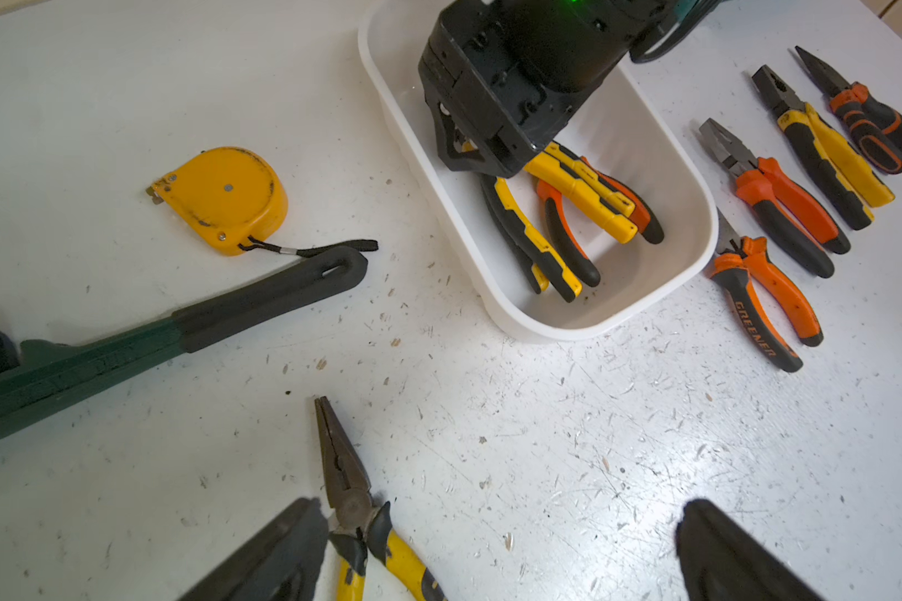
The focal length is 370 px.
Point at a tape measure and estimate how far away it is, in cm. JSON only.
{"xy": [221, 200], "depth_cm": 22.4}
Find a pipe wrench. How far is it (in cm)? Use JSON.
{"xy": [148, 340], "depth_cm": 20.2}
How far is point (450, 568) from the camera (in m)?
0.209
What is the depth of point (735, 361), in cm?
28.2
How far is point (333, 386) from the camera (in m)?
0.225
